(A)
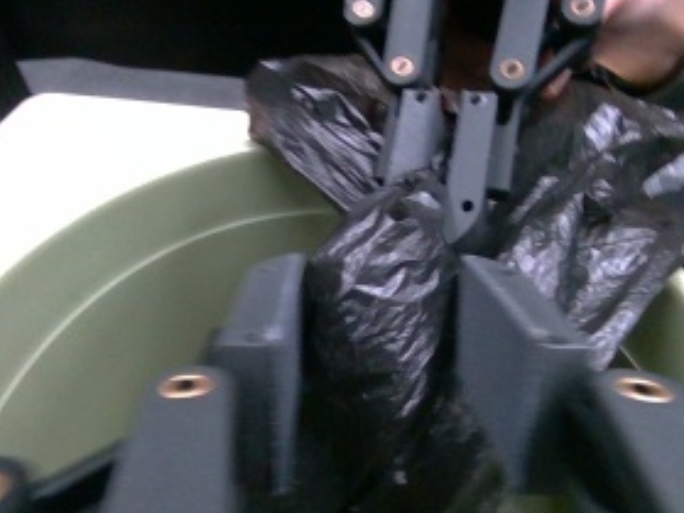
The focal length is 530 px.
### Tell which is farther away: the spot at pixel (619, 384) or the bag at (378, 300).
the bag at (378, 300)

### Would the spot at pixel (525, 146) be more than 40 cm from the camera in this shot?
no

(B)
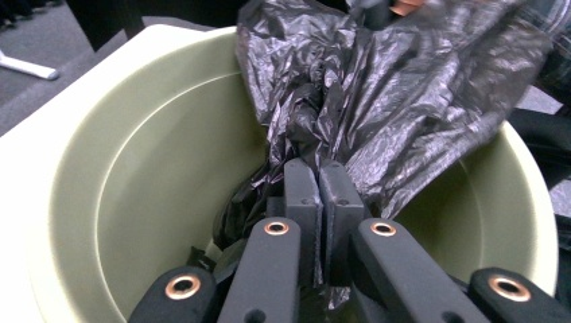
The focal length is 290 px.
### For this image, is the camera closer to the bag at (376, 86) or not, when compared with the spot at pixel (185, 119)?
yes

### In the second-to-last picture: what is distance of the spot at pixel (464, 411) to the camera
10.7 cm

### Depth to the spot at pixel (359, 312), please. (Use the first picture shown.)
10.7 cm

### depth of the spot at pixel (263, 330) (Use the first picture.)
7.9 cm

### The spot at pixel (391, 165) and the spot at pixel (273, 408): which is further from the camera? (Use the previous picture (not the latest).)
the spot at pixel (391, 165)

